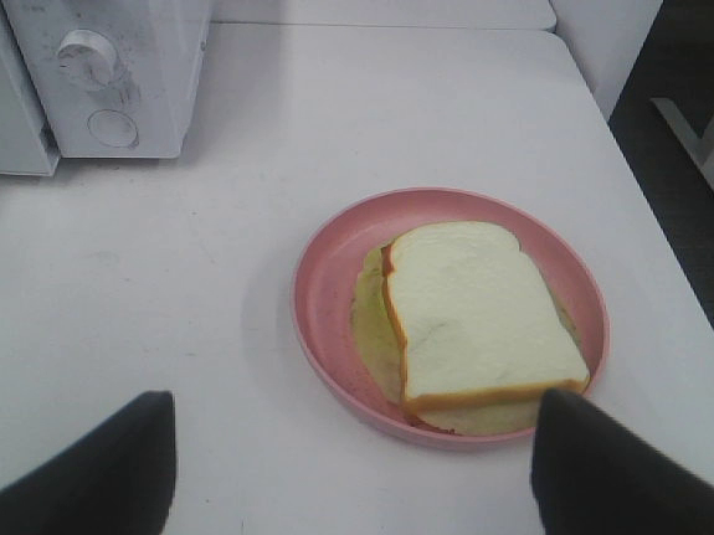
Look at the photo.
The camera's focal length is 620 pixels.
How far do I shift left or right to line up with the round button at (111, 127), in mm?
182 left
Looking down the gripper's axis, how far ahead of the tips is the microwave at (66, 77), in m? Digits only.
0.37
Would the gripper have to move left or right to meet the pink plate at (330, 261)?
left
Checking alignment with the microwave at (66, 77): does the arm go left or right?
left
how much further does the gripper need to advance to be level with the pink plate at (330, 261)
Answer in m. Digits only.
0.32
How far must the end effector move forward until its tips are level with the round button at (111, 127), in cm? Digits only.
39
